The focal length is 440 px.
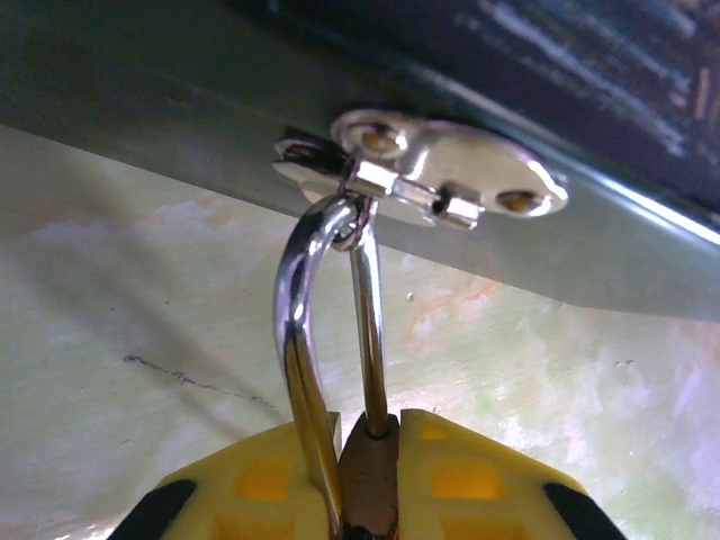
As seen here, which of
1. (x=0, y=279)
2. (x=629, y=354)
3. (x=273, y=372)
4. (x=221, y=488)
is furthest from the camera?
(x=629, y=354)

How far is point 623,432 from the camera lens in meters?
0.17

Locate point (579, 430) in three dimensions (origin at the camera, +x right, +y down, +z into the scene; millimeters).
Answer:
(78, 57, 156)

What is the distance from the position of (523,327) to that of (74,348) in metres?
0.13

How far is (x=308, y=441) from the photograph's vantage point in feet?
0.20

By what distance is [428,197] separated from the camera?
0.06m

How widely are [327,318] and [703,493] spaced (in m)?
0.18

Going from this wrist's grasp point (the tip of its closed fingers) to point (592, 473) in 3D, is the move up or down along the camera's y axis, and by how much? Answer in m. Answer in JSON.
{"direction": "down", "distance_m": 0.044}

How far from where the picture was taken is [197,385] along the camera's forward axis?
10.7 cm

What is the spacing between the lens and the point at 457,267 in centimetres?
13.1

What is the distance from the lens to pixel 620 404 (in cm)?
16.4

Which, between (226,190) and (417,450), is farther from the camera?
(226,190)

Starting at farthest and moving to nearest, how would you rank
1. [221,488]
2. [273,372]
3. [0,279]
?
1. [273,372]
2. [0,279]
3. [221,488]

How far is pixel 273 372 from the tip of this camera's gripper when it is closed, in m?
0.03

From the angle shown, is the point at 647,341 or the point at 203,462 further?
the point at 647,341

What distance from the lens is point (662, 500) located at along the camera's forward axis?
0.17m

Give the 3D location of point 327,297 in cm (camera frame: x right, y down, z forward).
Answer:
(-0.9, 0.7, 11.9)

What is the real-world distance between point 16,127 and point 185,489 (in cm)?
8.0

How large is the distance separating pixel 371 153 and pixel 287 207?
54mm

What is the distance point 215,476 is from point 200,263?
5.5cm

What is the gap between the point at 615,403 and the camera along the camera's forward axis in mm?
163

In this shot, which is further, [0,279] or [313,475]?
[0,279]

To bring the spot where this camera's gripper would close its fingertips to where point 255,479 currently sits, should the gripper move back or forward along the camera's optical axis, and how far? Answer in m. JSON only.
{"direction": "back", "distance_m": 0.025}

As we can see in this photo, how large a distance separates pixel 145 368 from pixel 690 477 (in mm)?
211

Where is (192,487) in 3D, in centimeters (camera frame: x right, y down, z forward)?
(-2.4, 3.1, 6.2)

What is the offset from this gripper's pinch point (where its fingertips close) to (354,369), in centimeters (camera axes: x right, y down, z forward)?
(-0.3, -0.2, 2.7)

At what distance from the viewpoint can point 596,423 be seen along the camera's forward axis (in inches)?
6.27
